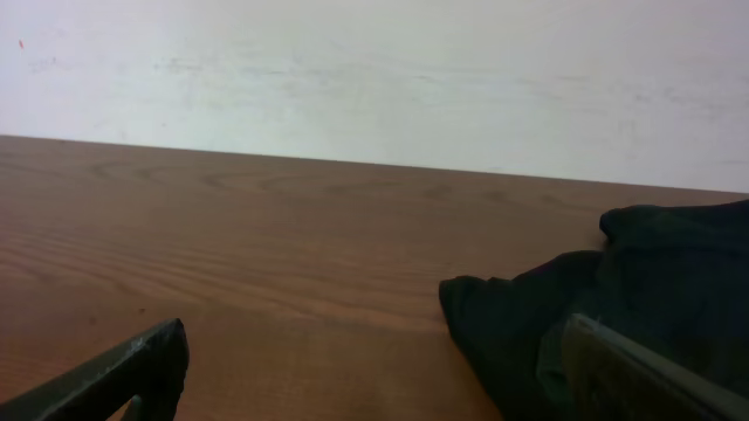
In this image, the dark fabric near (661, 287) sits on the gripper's right.
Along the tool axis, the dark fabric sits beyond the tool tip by 6.9 inches.
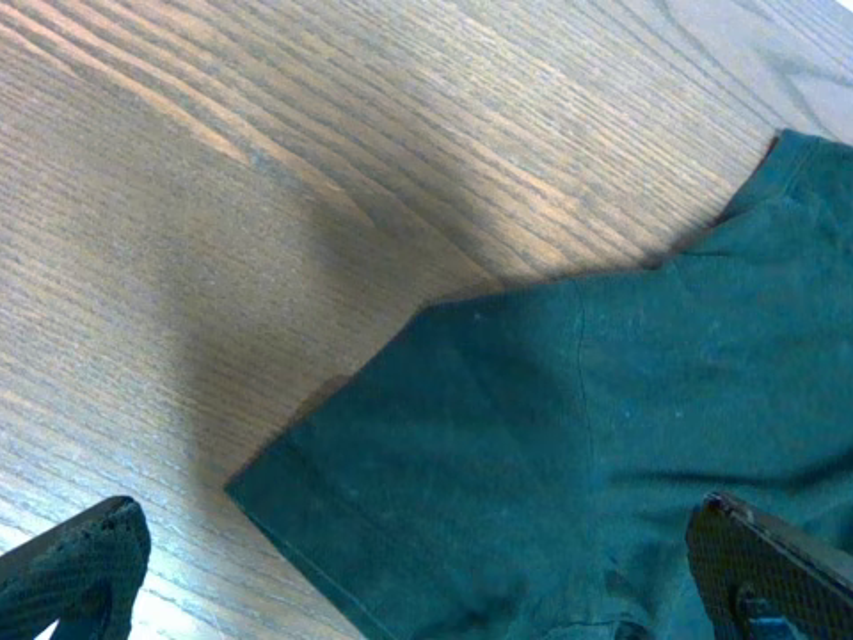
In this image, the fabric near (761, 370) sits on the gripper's right.
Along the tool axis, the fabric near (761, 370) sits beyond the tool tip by 7.9 inches.
